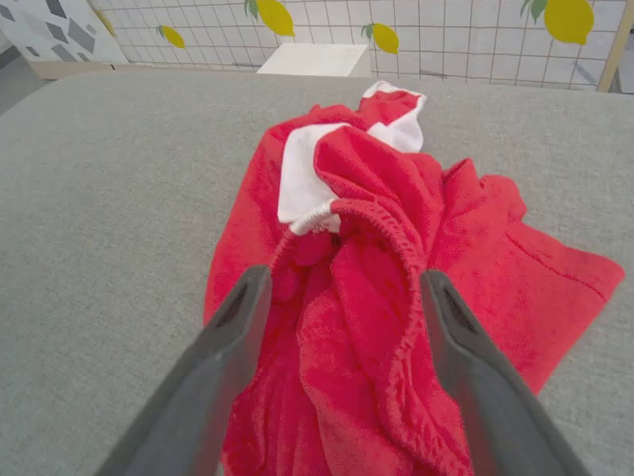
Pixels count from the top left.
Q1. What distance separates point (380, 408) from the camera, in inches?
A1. Looks like 5.2 inches.

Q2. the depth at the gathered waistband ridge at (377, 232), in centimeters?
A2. The camera is 16.5 centimeters from the gathered waistband ridge at (377, 232).

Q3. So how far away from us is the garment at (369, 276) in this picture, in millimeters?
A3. Around 164 millimeters.

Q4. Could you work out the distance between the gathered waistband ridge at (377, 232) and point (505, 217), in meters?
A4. 0.075 meters or so.

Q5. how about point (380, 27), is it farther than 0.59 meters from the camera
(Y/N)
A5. Y

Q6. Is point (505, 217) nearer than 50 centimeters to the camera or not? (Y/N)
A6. Y

